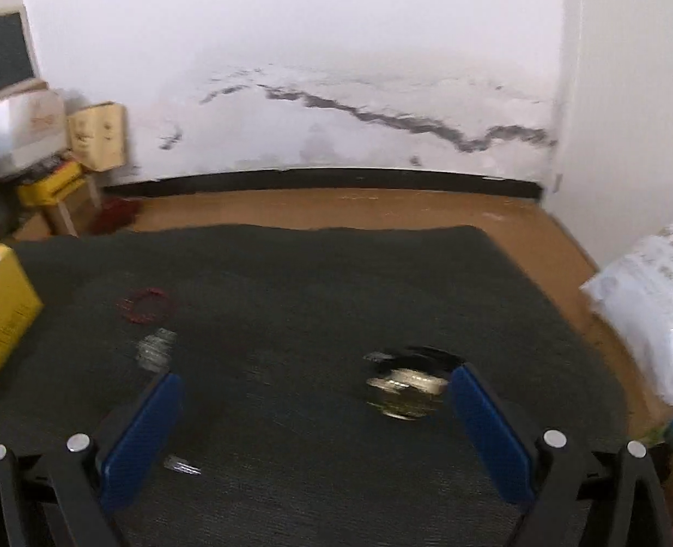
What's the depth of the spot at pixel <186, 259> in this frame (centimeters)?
The spot at pixel <186, 259> sits about 43.2 centimeters away.
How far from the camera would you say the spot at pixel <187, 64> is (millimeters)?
Looks like 1205 millimeters.
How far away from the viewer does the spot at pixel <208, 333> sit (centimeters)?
Around 32.9 centimeters.
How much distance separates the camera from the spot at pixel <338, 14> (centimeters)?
I'd estimate 111.1 centimeters.
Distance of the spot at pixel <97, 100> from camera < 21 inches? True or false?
false
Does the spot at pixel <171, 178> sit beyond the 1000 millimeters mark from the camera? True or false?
true
